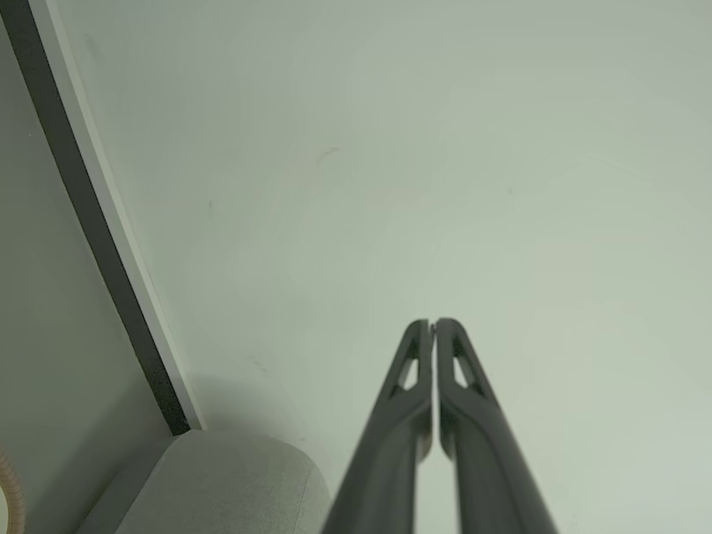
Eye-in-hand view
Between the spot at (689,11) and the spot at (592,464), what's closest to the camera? spot at (689,11)
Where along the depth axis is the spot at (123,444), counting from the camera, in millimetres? 764
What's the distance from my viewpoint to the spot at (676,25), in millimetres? 458
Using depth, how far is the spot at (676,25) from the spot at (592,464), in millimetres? 783
